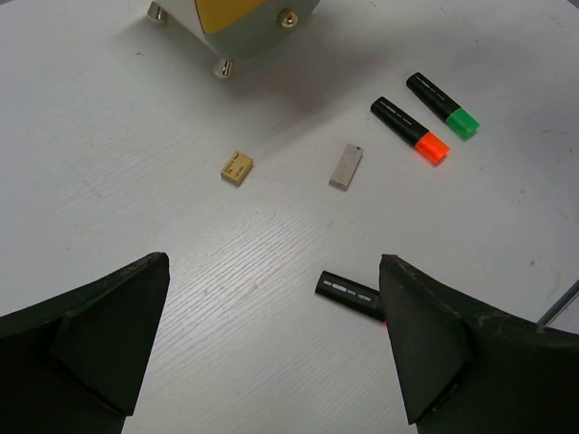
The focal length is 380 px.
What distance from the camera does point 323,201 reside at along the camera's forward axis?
41.6cm

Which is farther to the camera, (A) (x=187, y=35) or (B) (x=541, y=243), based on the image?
(A) (x=187, y=35)

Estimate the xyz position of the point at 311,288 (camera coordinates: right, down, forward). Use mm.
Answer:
(22, 72, 378)

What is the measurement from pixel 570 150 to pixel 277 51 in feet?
1.29

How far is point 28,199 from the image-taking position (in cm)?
38.8

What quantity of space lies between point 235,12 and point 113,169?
0.21 meters

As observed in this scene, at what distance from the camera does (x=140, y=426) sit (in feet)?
1.04

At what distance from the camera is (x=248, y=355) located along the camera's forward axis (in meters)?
0.35

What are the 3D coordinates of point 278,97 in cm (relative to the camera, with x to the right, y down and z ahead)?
(-1.3, -14.7, 46.4)

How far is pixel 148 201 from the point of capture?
15.68 inches

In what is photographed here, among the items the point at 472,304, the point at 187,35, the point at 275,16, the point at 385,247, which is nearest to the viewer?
the point at 472,304

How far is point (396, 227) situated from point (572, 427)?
367 millimetres

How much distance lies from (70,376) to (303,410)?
0.29 metres

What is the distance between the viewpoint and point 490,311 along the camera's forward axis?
0.09m

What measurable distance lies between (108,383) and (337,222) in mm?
327

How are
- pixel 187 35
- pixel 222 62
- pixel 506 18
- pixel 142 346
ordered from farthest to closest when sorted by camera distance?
pixel 506 18 → pixel 187 35 → pixel 222 62 → pixel 142 346

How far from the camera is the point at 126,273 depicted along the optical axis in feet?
0.38

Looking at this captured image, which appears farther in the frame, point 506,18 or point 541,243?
point 506,18

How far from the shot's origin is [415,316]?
0.353 feet

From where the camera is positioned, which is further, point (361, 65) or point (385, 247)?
point (361, 65)

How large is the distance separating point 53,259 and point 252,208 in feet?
0.67

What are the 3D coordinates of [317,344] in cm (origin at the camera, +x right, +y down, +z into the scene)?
(2.7, 12.1, 35.8)

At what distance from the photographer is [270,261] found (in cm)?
38.5
